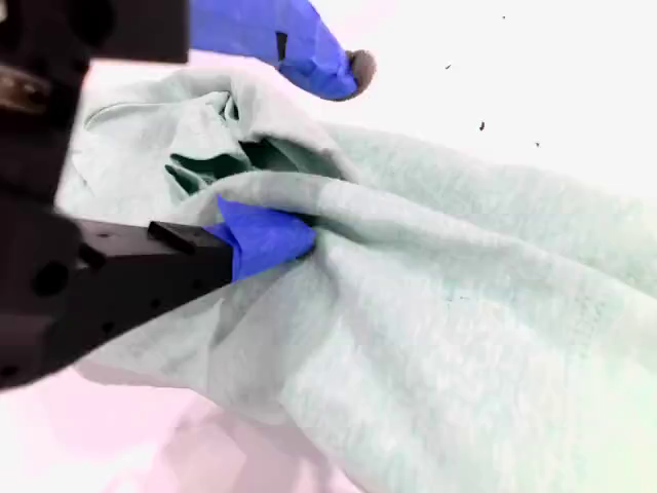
pixel x=91, y=425 depth (from camera): 19.9 centimeters
farther from lens, pixel x=25, y=402 or pixel x=164, y=416: pixel x=25, y=402
pixel x=42, y=470 range from camera: 20.1 centimeters
depth of pixel x=43, y=449: 20.6 centimeters
measured depth of pixel x=109, y=423: 19.5 centimeters
pixel x=133, y=452 depth value: 18.3 centimeters
